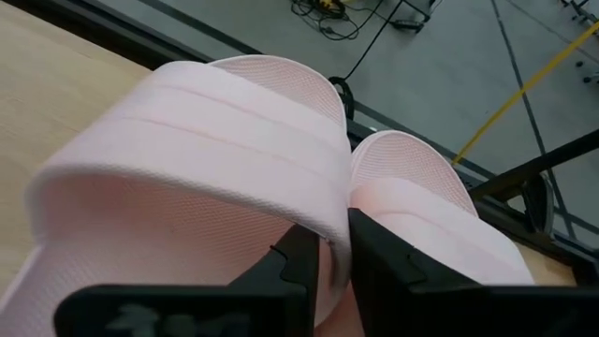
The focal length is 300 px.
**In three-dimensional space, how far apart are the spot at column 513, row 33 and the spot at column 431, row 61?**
1.46 metres.

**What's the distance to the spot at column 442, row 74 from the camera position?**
2.04 metres.

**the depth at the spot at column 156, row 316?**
0.04 metres.

